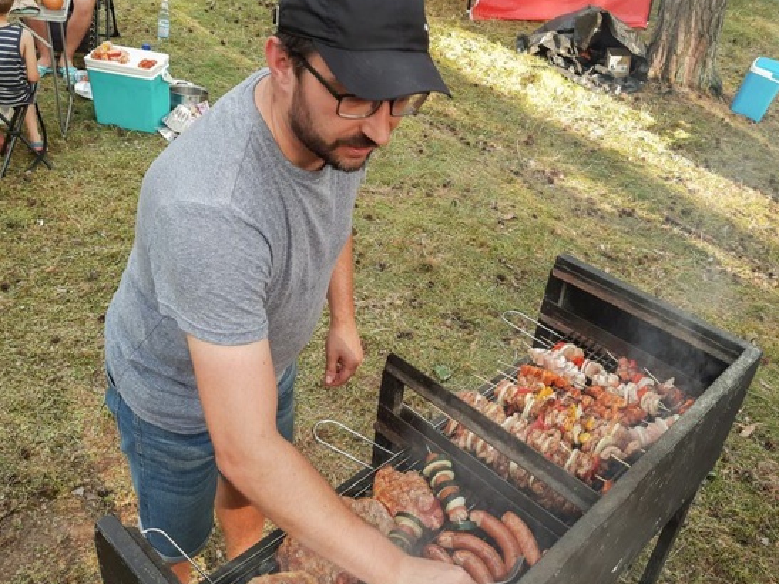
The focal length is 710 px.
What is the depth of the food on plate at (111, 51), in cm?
681.6
